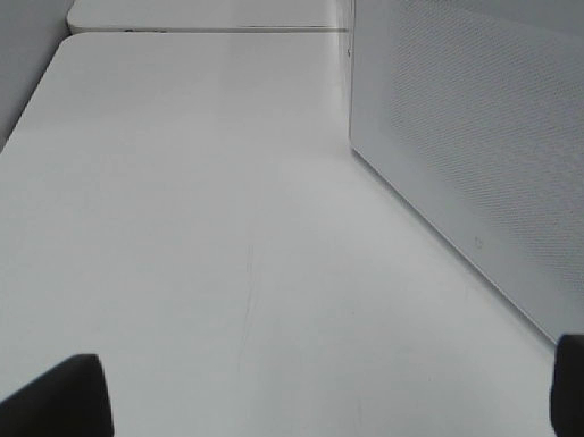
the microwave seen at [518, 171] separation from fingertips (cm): 28.2
